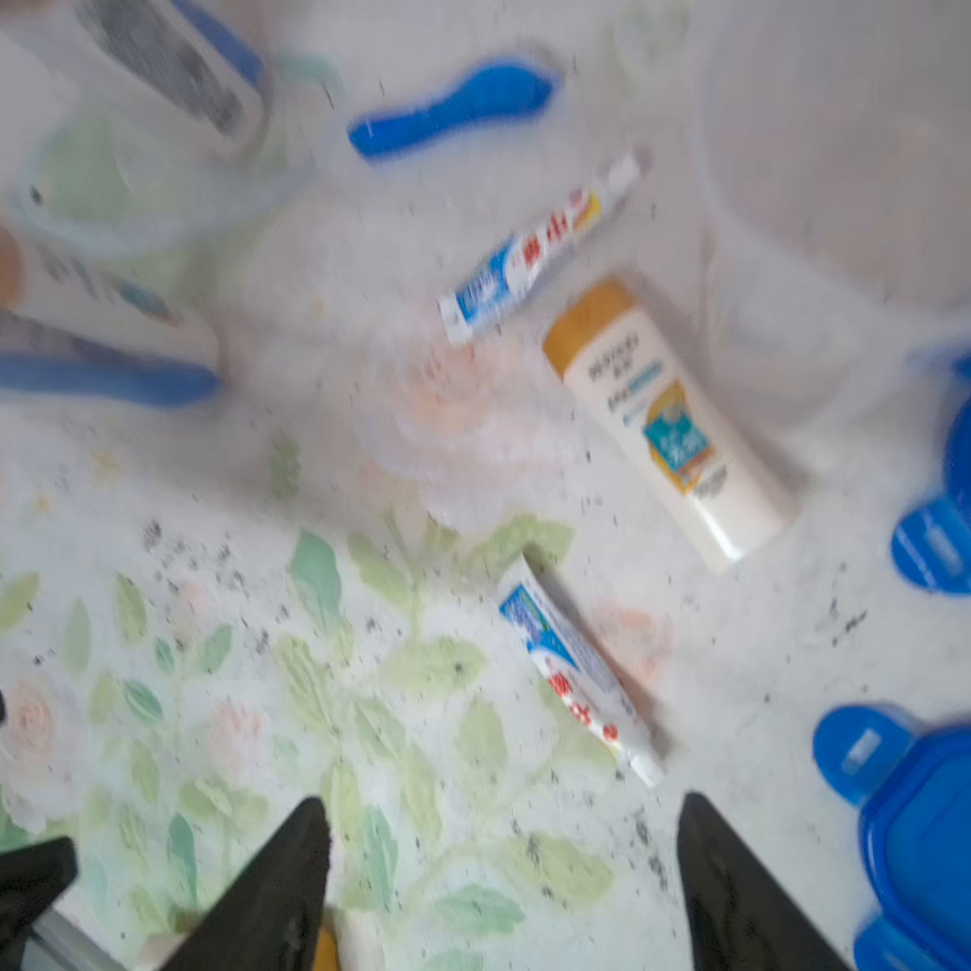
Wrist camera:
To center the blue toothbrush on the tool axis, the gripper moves 2.6 cm to the left and 13.1 cm up.
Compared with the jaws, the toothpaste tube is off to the right.
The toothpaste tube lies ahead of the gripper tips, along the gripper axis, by 11.9 cm.
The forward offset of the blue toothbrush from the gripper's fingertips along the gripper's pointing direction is 25.2 cm.
